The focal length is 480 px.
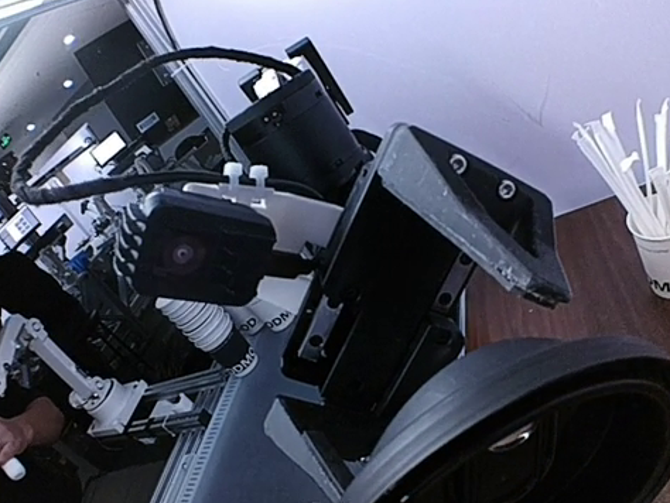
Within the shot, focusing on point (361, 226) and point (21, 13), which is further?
point (21, 13)

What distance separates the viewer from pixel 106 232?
3.377 m

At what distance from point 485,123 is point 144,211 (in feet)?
2.344

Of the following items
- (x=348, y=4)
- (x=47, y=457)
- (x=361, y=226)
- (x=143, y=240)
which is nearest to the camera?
(x=143, y=240)

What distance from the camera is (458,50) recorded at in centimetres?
69.5

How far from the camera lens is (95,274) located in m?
3.083

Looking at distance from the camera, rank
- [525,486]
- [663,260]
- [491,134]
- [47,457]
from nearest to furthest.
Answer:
[525,486] < [663,260] < [491,134] < [47,457]

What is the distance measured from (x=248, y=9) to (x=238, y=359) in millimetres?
640

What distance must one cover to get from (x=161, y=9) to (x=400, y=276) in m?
0.774

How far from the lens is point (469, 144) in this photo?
781mm

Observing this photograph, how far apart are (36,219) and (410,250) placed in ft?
12.251

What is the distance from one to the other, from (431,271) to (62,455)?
106.6cm

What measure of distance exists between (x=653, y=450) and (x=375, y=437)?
0.117m

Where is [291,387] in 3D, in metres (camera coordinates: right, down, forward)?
(-0.074, 0.232, 0.796)

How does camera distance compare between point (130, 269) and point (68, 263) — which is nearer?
point (130, 269)

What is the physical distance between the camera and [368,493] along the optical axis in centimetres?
7.0

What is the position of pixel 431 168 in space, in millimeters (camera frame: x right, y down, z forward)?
(28, -24, 137)

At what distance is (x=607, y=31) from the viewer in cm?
61.4

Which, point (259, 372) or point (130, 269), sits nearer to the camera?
point (130, 269)

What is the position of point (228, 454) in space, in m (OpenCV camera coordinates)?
(-0.182, 0.339, 0.744)

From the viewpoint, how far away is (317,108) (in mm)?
240

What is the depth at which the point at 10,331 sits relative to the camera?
84.1cm

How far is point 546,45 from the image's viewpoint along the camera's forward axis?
65.5 cm
